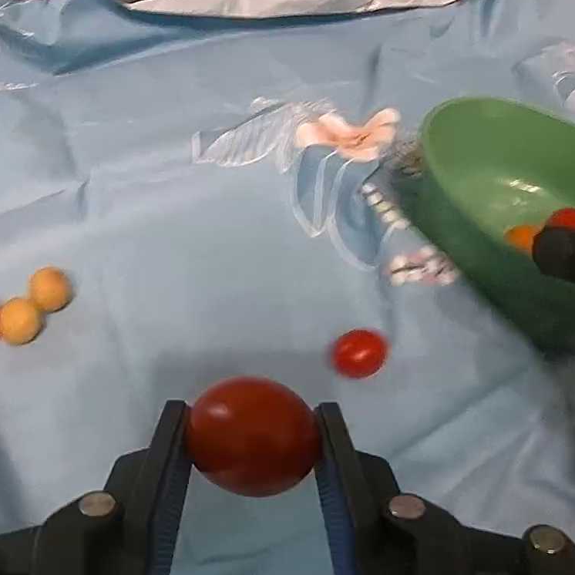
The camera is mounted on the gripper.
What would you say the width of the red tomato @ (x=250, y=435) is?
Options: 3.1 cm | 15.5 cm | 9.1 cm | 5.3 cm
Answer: 3.1 cm
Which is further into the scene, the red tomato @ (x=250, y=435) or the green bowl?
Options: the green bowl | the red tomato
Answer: the green bowl
